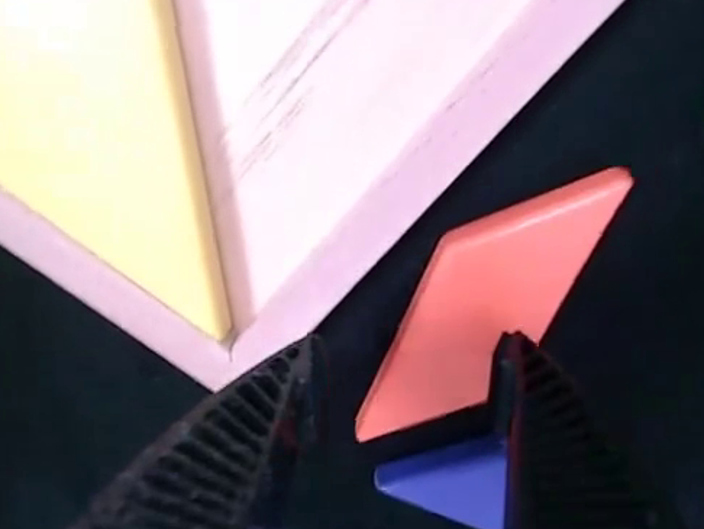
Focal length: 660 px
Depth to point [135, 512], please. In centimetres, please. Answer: approx. 8.6 cm
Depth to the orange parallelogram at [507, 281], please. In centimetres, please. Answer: approx. 12.6 cm
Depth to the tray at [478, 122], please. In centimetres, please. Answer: approx. 11.6 cm
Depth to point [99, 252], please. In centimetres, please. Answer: approx. 12.7 cm
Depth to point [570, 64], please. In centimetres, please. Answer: approx. 11.6 cm
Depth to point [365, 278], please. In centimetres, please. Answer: approx. 13.3 cm
